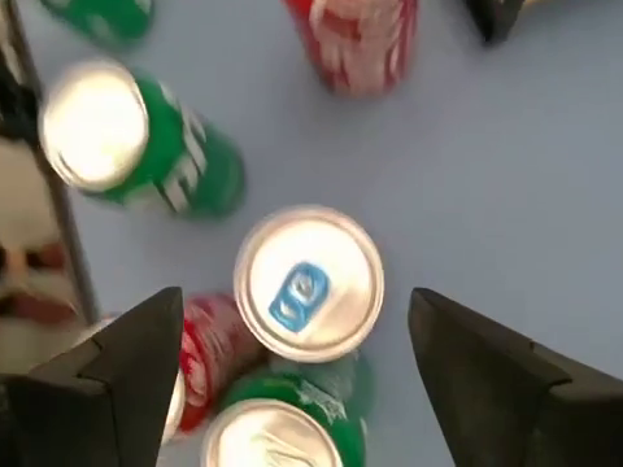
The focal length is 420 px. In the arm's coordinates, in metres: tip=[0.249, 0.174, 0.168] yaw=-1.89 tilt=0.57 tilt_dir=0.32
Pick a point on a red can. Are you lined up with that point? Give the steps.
Red can: at (212, 350)
Where the gripper would land: (329, 299)
Offset right in the image ≈ -0.062 m
Offset up in the image ≈ -0.027 m
Image right, in the arm's axes = (cos(yaw), sin(yaw)) = (cos(-1.89), sin(-1.89)) = (-0.314, -0.949)
Image up, in the arm's axes = (-sin(yaw), cos(yaw)) = (0.949, -0.314)
Move = offset right × image right + offset up × image up = -0.062 × (-0.314, -0.949) + (-0.027) × (0.949, -0.314) = (-0.006, 0.067) m
Goal = tip + move = (0.249, 0.174) + (-0.006, 0.067) = (0.243, 0.241) m
Length of the move = √((-0.006)² + 0.067²) = 0.067 m
Lined up (within 0.02 m)? 0.067 ≥ 0.02, so no
